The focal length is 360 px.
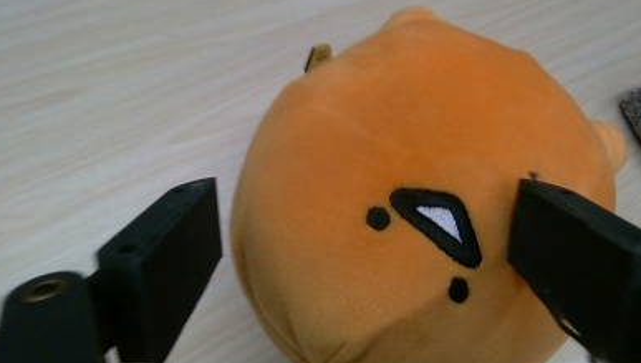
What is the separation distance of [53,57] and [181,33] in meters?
0.07

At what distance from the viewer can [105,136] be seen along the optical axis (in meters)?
0.20

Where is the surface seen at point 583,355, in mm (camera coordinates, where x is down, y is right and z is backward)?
(82, 124, -164)

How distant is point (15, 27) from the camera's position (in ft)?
0.74

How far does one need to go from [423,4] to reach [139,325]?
10.35 inches

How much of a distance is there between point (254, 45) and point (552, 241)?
0.672 feet

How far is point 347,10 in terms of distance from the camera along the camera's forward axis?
24.5 centimetres

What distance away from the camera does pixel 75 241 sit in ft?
0.58

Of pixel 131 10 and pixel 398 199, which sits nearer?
pixel 398 199

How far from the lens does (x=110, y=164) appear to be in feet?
0.63

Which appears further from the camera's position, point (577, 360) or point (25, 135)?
point (25, 135)

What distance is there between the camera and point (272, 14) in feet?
0.79

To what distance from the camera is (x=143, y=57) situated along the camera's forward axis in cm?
22.1

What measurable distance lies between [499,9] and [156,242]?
280 millimetres

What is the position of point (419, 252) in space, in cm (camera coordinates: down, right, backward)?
(1.7, 2.4, -8.7)

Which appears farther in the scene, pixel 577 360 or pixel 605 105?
pixel 605 105

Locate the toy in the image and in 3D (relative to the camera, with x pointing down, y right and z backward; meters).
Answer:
(413, 171), at (-0.003, 0.024, -0.091)

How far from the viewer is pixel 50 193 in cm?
18.5
